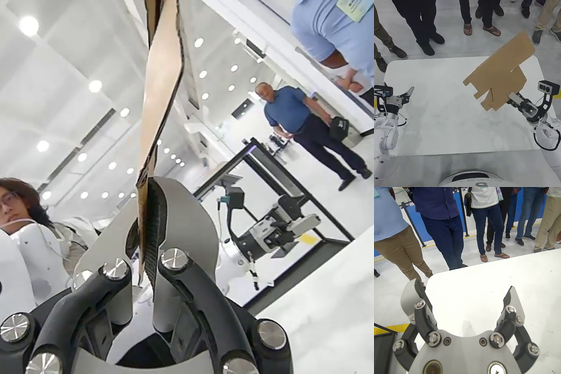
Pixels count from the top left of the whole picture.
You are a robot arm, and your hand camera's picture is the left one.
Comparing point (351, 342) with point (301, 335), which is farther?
point (301, 335)

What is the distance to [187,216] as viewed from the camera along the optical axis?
0.358ft

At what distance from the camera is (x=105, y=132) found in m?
5.48

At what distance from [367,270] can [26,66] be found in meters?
4.28

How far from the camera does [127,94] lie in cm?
531.4

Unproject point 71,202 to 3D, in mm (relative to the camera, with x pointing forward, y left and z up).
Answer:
(5964, 2789, -378)

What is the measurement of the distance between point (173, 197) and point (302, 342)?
1.868 ft

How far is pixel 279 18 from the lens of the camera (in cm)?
307.9

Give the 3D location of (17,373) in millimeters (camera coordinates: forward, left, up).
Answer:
(56, 40, -44)

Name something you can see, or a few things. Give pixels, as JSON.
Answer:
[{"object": "cardboard", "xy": [161, 72]}]

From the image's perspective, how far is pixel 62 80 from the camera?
13.168 ft

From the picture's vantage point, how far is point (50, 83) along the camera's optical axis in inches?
153.48

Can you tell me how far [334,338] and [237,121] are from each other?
5.47 metres

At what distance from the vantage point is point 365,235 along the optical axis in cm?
69.7

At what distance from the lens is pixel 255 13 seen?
301.8 cm

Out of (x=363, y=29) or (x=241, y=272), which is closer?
(x=241, y=272)

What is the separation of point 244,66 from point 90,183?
422.3cm
